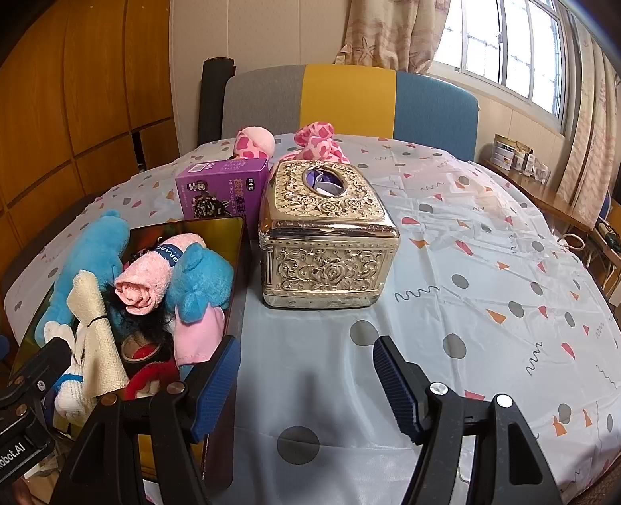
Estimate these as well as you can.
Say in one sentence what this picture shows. Two black gripper jaws reach over a table with a patterned cover, where a tray of soft items, a purple box and an ornate metallic box are sitting.
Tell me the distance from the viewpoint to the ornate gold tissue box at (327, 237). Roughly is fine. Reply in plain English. From where the picture was taken, the ornate gold tissue box at (327, 237) is about 188 millimeters away.
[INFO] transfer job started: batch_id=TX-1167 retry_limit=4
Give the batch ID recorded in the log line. TX-1167
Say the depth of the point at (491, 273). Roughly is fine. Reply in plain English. Measured from the camera, the point at (491, 273) is 301 millimeters away.
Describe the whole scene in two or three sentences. A table with a white cover patterned with dots and small shapes fills most of the view, holding a tray of plush toys and rolled cloths, a purple box, an ornate metallic box and pink spotted plush items. Behind it are a grey, yellow and blue padded backrest, wood panelling and a bright window with curtains. Black gripper fingers with blue pads show at the bottom.
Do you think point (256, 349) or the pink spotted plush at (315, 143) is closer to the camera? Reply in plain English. Between point (256, 349) and the pink spotted plush at (315, 143), the one more in the foreground is point (256, 349).
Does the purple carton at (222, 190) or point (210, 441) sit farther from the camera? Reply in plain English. For the purple carton at (222, 190) versus point (210, 441), the deeper object is the purple carton at (222, 190).
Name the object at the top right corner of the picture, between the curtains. A window
